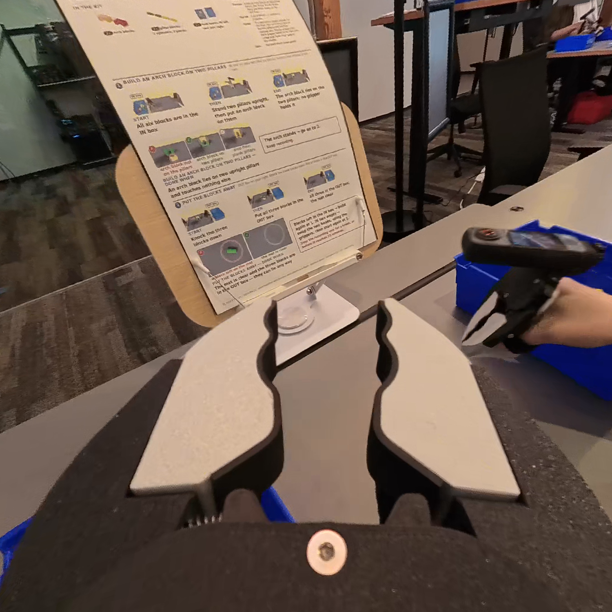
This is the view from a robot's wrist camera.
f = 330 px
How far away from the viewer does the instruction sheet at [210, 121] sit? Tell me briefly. It's about 421 mm away.
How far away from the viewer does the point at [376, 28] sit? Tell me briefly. It's about 4766 mm away.
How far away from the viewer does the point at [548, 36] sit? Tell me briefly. It's about 3457 mm away.
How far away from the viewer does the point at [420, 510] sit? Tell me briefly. It's about 55 mm away.
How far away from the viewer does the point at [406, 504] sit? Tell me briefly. It's about 56 mm away.
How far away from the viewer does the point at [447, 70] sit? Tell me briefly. It's about 994 mm away.
